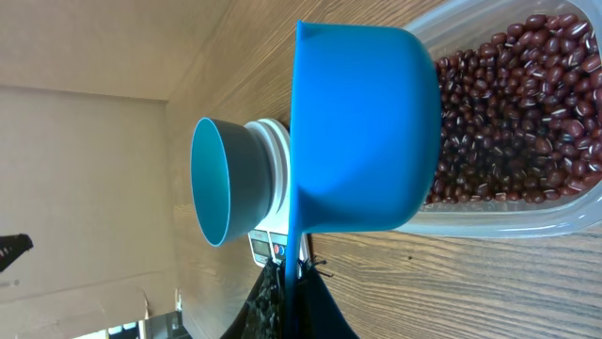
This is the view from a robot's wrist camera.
how much deeper in the frame is the point at <165, 146> than the point at <388, 153> The point at <165, 146> is farther by 40.8in.
how much deeper in the frame is the point at <273, 214> than the point at <557, 266> The point at <273, 214> is farther by 8.9in.
how much deeper in the frame is the point at <32, 266> than the point at <368, 35> The point at <32, 266> is farther by 31.3in.
please estimate depth for the point at <232, 317> It's about 25.2in away.
Distance between the point at <368, 35> and the point at <232, 317> please approx 26.4in
Not the pixel distance, the real one: how far is the point at <388, 153> from the point at <557, 266>? I'd say 6.6in.
